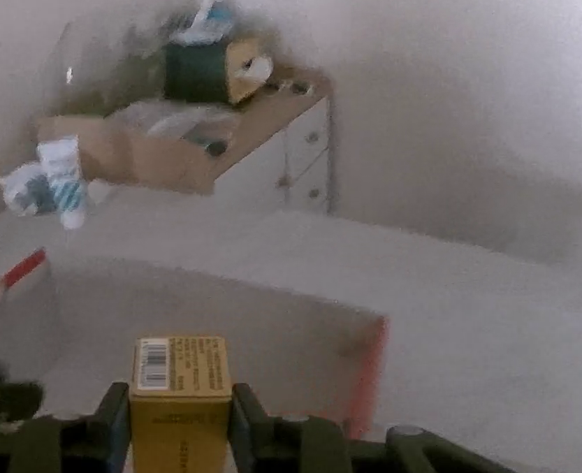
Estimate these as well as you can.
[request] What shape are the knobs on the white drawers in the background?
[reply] The drawer knobs are round.
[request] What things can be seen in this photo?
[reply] In view are a black gripper holding a small yellow-orange box, a pale open container with red edges, a white tube with blue markings, a white drawer unit with a brown top, a brown cardboard box and some blurry clutter.
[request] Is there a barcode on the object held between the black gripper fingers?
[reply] Yes, there is a barcode on its top face.
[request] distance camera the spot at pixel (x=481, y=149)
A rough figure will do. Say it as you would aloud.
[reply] One hundred sixteen centimetres.
